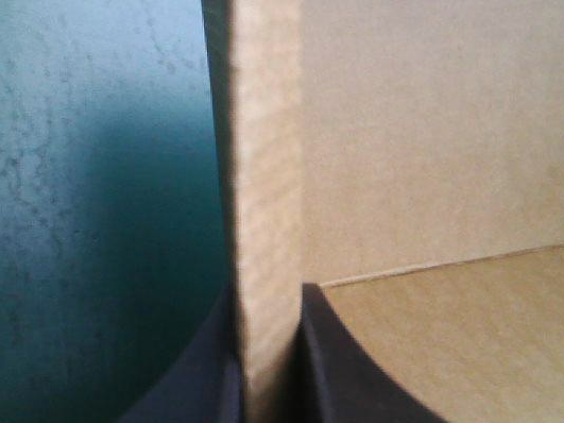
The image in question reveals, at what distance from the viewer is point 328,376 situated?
3.16 inches

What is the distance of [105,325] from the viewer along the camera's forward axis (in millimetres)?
271

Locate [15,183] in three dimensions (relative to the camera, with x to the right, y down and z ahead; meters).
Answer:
(-0.131, -0.014, 0.256)

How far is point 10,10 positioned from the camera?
0.259 meters

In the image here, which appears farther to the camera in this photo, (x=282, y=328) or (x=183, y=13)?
(x=183, y=13)

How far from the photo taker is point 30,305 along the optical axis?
256mm

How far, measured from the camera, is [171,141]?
294mm

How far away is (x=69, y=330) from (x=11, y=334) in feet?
0.085

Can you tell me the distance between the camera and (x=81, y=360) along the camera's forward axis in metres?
0.265

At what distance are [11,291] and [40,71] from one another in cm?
11.1

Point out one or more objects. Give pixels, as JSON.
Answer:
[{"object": "wall", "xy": [266, 170]}]

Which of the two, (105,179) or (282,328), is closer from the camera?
(282,328)

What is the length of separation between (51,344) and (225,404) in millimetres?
216

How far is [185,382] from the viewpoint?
0.080 meters

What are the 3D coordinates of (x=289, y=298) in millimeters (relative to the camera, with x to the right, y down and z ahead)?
(1, 15, 90)

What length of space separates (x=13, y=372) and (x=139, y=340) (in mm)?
60

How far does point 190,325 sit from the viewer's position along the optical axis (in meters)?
0.292
